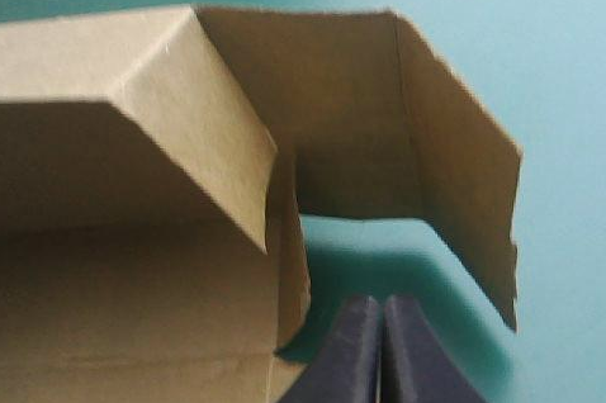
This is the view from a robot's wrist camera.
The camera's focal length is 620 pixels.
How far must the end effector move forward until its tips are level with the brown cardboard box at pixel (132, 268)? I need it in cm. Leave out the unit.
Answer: 27.7
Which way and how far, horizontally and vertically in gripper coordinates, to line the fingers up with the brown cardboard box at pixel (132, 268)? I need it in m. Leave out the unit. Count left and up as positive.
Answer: (0.166, -0.138)
